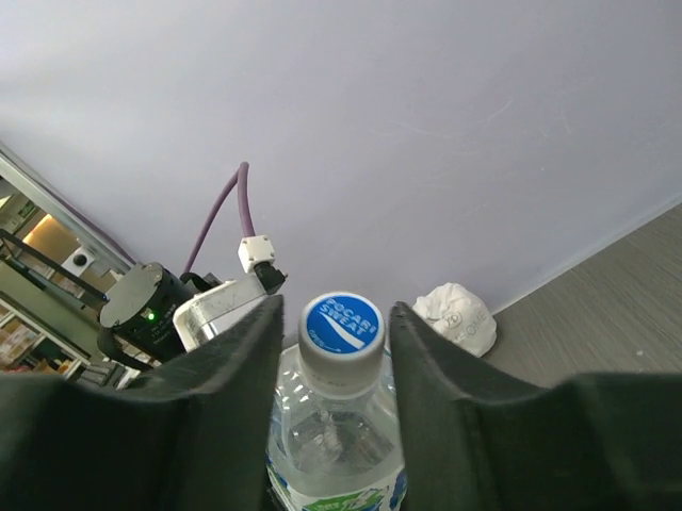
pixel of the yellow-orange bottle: No yellow-orange bottle in this image
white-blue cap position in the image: [341, 323]
